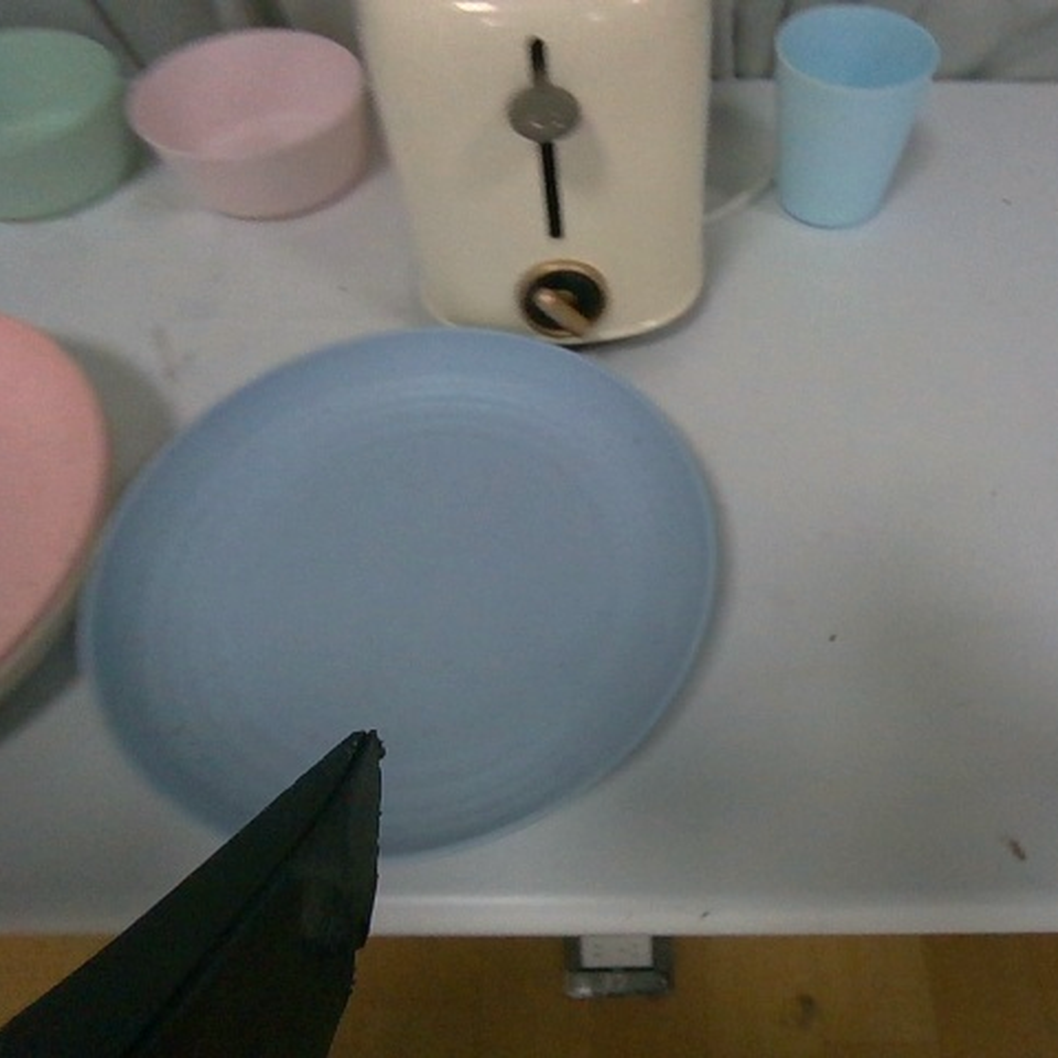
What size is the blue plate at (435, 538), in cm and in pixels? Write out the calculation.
True size ≈ 22.3 cm
Opposite edges: (119, 737), (688, 452)
Apparent size = √((688 − 119)² + (737 − 452)²) = 636 px
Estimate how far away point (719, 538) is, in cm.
35.5
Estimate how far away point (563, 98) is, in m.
0.288
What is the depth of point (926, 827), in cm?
29.2
